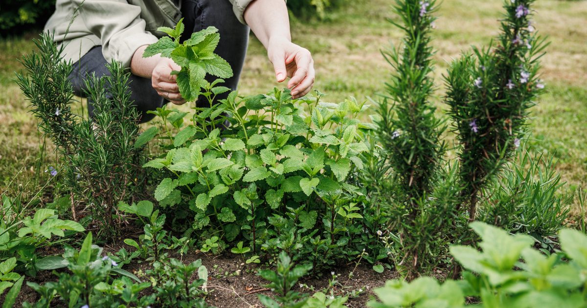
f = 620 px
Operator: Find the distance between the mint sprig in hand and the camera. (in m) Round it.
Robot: ~1.3 m
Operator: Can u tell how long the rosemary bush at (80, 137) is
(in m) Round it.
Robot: ~0.5 m
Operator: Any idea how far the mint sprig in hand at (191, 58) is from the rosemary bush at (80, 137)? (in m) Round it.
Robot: ~0.3 m
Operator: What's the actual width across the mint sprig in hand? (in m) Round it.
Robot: ~0.2 m
